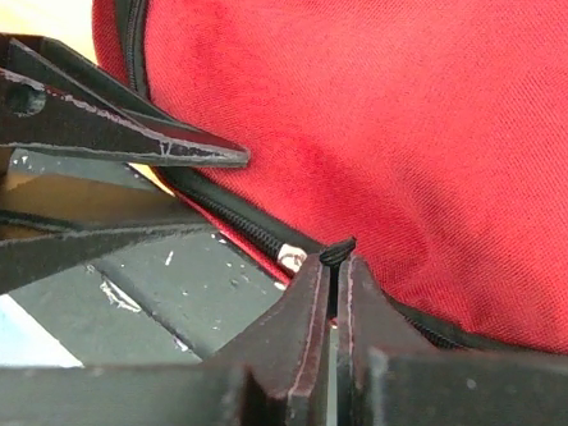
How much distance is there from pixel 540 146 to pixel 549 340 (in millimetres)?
62

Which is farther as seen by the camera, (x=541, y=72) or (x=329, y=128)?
(x=329, y=128)

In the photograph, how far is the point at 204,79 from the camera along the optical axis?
0.227 m

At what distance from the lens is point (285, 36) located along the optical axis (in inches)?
8.48

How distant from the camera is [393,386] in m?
0.033

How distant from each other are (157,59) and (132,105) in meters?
0.046

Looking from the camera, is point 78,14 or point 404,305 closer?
point 404,305

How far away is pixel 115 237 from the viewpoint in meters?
0.171

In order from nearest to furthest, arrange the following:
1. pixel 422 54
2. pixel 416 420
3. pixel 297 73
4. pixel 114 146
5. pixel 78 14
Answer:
pixel 416 420 → pixel 114 146 → pixel 422 54 → pixel 297 73 → pixel 78 14

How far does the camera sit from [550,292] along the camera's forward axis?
168 mm

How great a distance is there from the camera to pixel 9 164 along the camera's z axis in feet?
0.630

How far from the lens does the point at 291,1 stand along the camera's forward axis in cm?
21.3

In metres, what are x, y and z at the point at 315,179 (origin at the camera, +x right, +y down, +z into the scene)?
(0.013, -0.013, 0.210)

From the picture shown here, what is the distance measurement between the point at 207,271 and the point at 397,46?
16.7cm

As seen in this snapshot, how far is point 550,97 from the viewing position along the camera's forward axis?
0.552ft

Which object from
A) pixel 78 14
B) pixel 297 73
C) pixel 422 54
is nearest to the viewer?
pixel 422 54

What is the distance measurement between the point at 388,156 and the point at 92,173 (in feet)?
0.359

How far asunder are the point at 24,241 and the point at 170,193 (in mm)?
61

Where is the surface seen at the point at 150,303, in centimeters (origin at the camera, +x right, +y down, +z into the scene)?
(-7.5, 5.2, 32.1)

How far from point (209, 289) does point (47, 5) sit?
0.215m

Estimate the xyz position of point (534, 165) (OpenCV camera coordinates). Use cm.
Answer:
(8.2, -1.5, 17.1)

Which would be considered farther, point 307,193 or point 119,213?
point 307,193

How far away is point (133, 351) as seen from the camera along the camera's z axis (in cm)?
32.4
